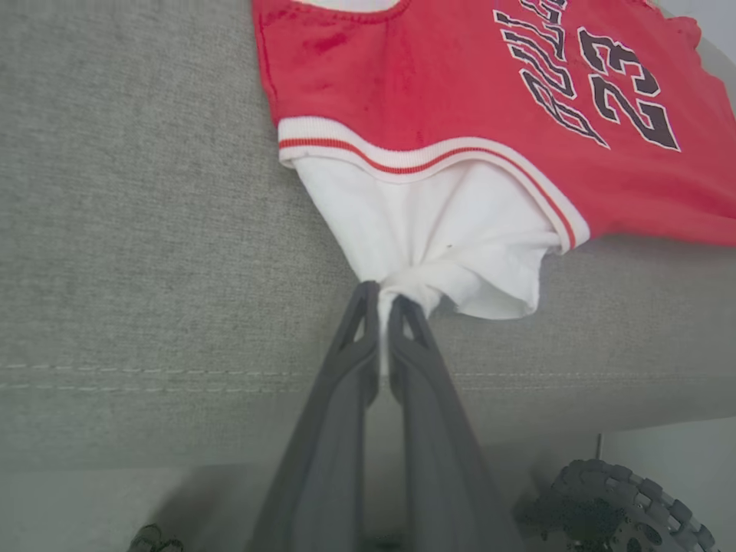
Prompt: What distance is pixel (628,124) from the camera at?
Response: 24 cm

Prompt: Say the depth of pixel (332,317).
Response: 15 cm

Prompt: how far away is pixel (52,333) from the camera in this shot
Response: 12 cm

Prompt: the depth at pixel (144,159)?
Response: 14 cm

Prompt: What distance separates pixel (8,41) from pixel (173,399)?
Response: 14 cm

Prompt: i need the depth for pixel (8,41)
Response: 13 cm

